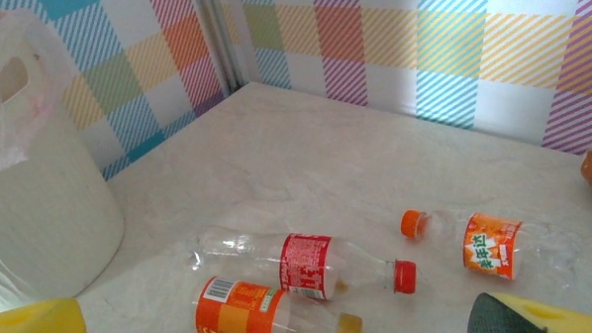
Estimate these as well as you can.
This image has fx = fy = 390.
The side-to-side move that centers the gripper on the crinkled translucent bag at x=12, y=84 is 26.0cm left.
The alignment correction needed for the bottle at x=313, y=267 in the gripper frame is 3.8cm right and 17.5cm down.
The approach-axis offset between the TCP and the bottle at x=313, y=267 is 22.5cm.
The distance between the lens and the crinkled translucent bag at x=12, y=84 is 38.4cm.
